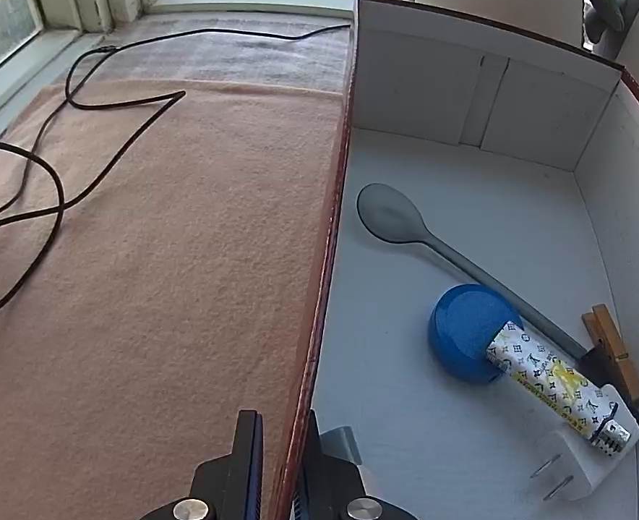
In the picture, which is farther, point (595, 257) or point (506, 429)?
point (595, 257)

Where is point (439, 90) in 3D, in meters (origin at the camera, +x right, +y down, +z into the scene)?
(0.083, -0.117, 0.282)

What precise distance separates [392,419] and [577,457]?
0.293 ft

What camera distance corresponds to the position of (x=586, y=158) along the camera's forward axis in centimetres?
29.1

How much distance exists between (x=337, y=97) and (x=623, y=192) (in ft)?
0.739

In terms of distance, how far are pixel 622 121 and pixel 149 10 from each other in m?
0.507

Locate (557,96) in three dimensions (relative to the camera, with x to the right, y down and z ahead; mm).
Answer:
(168, -118, 265)

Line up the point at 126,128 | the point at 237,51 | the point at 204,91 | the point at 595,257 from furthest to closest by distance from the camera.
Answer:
the point at 237,51, the point at 204,91, the point at 126,128, the point at 595,257

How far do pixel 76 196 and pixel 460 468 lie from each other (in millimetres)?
279

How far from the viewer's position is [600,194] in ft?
0.882

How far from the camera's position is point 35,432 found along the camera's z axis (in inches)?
6.69

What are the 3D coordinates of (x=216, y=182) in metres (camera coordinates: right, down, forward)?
(-0.064, -0.050, 0.274)

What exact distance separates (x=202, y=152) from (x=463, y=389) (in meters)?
0.222

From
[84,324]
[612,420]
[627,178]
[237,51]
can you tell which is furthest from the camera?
[237,51]

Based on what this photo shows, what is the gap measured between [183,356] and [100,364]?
0.043m

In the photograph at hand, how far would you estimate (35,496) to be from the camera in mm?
151

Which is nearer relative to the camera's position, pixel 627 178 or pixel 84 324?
pixel 84 324

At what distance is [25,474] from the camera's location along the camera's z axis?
0.514 ft

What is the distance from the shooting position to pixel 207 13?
45.3cm

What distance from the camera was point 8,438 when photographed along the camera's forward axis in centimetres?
16.6

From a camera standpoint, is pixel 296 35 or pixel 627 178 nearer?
pixel 627 178

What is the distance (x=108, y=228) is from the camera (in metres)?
0.248

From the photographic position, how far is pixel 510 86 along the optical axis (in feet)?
0.882
